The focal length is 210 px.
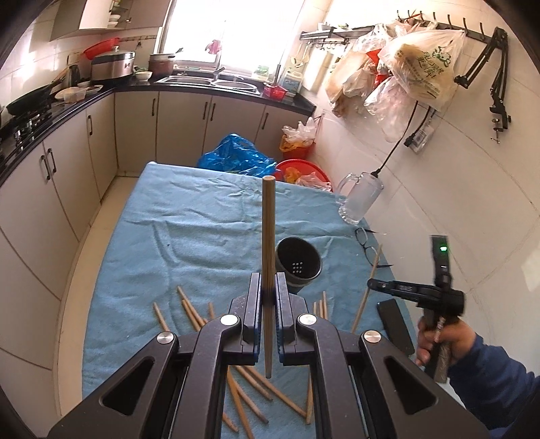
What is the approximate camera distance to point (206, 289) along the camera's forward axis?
0.334 meters

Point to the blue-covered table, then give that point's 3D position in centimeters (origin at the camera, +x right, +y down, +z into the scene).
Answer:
[189, 230], at (-16.3, 1.0, 40.6)

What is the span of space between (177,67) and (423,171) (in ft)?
6.281

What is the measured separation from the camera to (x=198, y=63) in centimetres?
134.5

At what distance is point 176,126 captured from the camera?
1215 mm

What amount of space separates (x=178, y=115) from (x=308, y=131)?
868mm

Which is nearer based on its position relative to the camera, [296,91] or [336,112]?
[336,112]

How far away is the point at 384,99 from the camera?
55.5 centimetres

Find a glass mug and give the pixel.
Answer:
(359, 199)

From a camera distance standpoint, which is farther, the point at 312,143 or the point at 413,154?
the point at 312,143

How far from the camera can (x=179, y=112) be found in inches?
45.21

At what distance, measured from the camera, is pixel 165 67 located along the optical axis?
110.9cm

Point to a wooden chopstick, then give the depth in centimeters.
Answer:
(268,236), 10.0 centimeters

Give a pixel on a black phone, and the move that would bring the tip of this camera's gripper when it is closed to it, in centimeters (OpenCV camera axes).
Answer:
(395, 326), offset (29.8, 20.3, 24.9)

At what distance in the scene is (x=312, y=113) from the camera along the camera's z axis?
1.300 m

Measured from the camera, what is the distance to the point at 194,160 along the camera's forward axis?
4.728 ft

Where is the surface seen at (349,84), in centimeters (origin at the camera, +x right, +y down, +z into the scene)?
(37.7, -65.7, 75.8)

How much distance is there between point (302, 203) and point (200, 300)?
15.74 inches

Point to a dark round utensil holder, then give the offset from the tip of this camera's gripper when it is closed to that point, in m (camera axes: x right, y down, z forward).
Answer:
(298, 263), offset (0.051, 0.032, 0.223)

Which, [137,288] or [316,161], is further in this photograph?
[316,161]

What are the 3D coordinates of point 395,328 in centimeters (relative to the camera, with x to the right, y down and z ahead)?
(29.7, 24.0, 37.5)

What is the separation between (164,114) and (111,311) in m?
1.330
